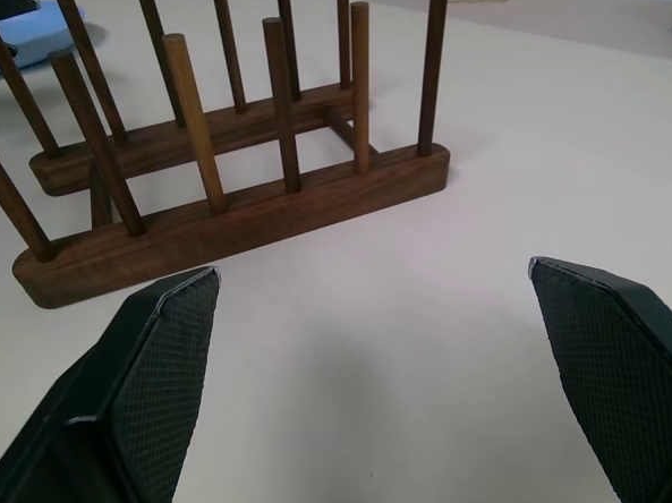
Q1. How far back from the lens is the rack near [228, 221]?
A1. 20.8 cm

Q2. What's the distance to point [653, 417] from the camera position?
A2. 6.4 cm

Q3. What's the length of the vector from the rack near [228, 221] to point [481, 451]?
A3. 14.1 cm

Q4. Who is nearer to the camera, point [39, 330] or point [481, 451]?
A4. Point [481, 451]

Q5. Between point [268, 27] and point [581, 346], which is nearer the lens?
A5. Point [581, 346]

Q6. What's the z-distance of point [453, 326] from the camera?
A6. 16.9 cm

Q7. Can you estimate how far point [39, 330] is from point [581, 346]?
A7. 20.4 cm

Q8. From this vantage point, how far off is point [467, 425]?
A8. 14.2 cm

